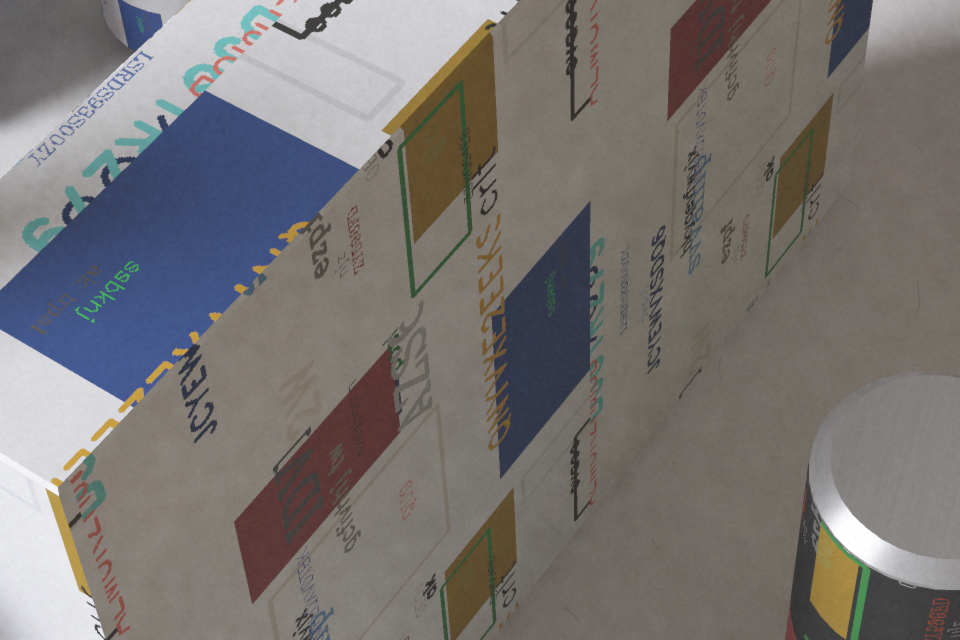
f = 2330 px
- From this vantage point, how far off is the point at <140, 33> (cm)?
- Roughly 72.1 cm
- Estimate the camera's range to the point at <109, 403>. Give it in cm.
- Roughly 39.3 cm
- What distance separates the point at <18, 436> from the camera (cm)?
- Roughly 38.9 cm
- What distance is the point at <161, 539> from the camera at (cm)?
- Roughly 42.0 cm
- Could you estimate how far the point at <126, 621> is from the camera (cm)?
- Roughly 42.3 cm
- depth of the point at <85, 417>
Give it in cm.
- Roughly 39.1 cm
